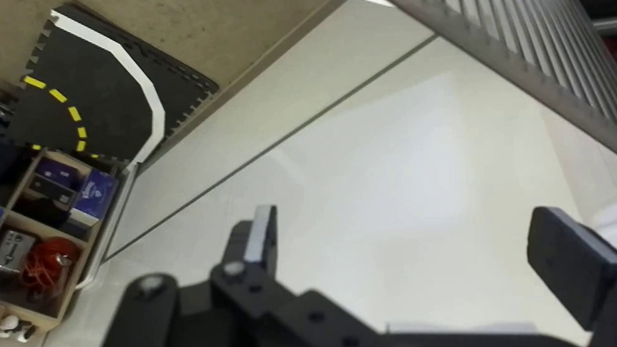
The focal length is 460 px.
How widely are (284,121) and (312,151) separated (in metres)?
0.25

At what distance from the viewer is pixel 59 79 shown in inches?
71.56

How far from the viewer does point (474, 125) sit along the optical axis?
0.81 m

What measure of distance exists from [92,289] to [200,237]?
76.5 cm

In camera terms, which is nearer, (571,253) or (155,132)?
(571,253)

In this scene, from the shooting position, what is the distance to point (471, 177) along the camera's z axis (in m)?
0.76

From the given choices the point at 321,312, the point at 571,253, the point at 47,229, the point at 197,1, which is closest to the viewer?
the point at 321,312

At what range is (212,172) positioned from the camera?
1611 millimetres

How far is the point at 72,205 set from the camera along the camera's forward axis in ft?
6.86

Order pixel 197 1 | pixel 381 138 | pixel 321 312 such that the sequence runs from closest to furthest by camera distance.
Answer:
pixel 321 312 < pixel 381 138 < pixel 197 1

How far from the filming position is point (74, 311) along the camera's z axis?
1.89 m

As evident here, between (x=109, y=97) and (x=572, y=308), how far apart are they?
2034 mm

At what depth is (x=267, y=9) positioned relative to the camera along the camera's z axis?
162.3cm

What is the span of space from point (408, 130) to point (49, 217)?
1.76 m

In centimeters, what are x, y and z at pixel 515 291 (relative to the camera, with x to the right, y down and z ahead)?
(27.4, 15.7, 60.4)

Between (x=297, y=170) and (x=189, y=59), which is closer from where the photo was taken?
(x=297, y=170)

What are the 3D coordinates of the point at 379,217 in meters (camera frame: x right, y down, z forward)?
(0.134, 0.083, 0.867)

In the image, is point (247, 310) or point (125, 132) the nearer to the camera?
point (247, 310)

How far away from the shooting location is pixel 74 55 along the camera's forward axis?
174.8cm

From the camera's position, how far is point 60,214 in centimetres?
207.5

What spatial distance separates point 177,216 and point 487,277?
1209 mm

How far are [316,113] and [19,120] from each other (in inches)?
53.17

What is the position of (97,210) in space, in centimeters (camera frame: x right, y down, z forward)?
(-96.9, 17.0, 212.9)
